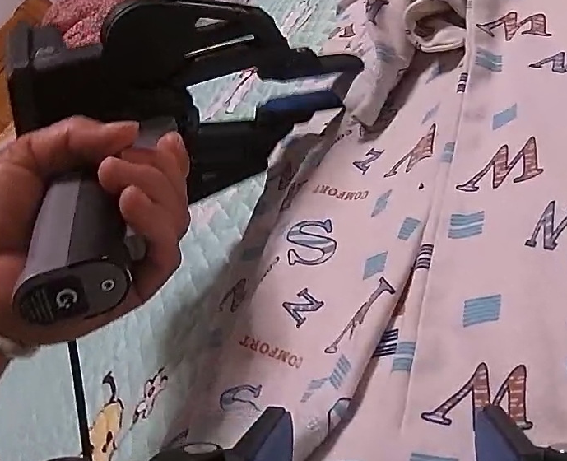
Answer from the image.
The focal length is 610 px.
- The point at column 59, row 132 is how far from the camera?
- About 244 mm.
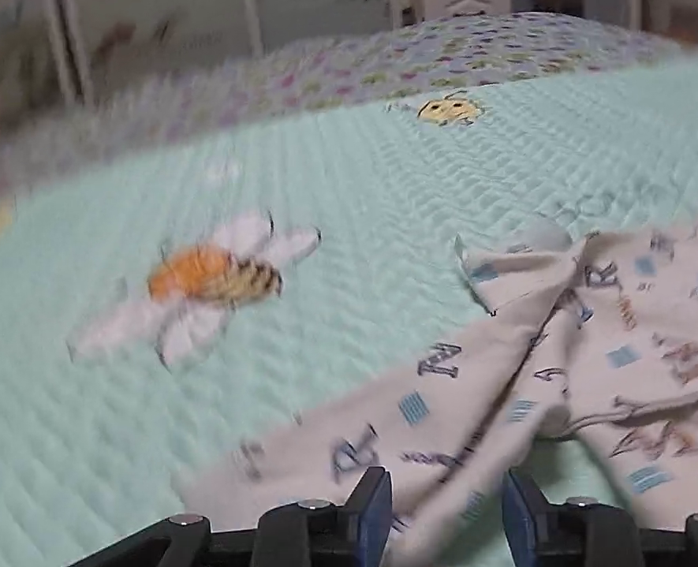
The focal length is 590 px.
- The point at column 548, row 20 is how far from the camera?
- About 1267 mm.
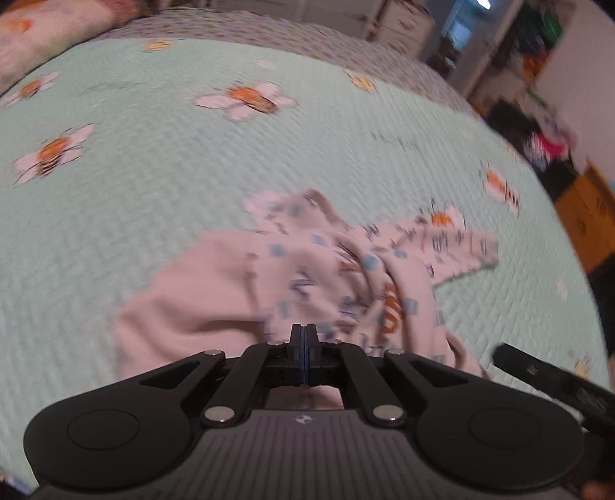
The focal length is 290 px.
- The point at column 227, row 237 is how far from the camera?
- About 205 mm.
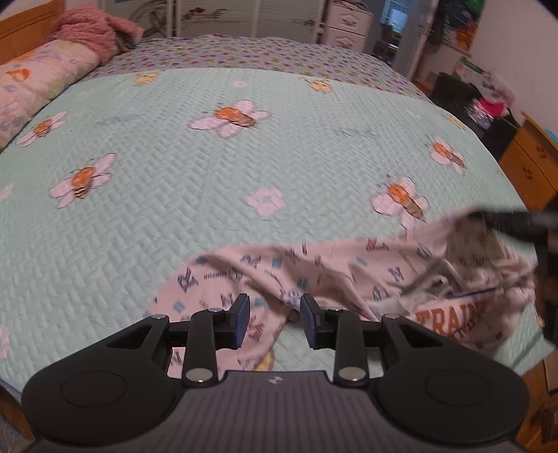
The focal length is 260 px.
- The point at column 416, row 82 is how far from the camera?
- About 1712 mm.
